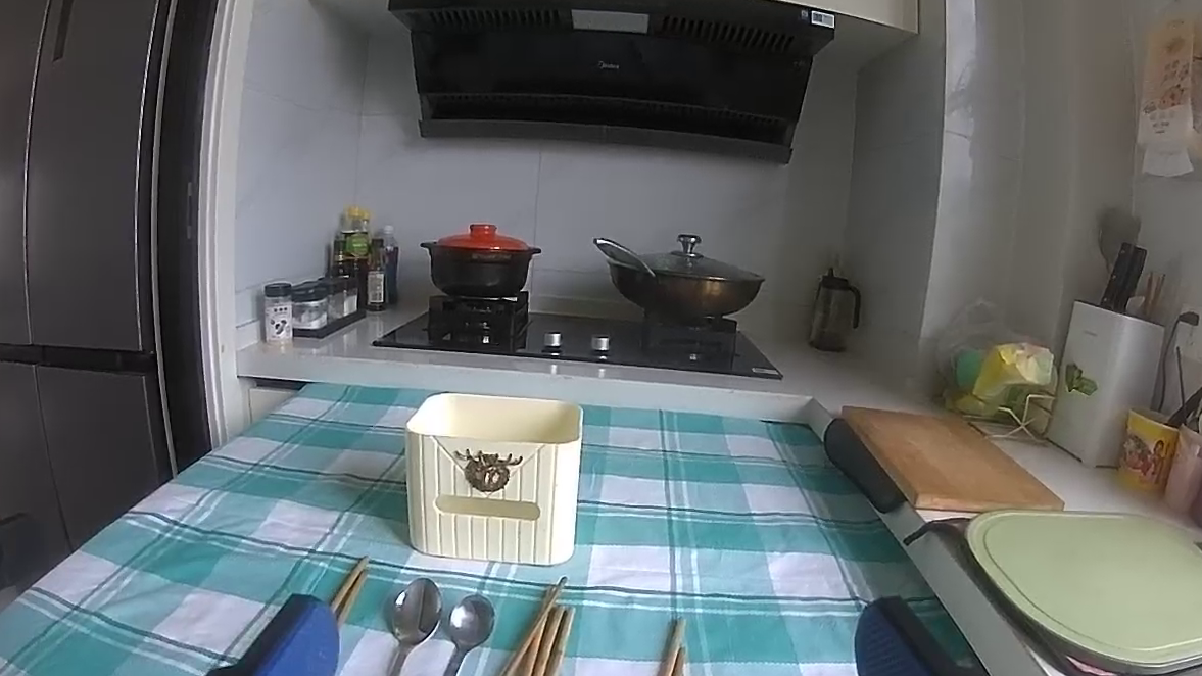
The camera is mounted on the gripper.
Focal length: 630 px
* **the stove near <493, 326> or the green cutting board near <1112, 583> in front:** The green cutting board.
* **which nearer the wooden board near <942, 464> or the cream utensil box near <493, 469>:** The cream utensil box.
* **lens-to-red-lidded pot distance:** 120.5 cm.
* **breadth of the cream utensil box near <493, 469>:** 15.8 cm.
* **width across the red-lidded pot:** 20.4 cm.
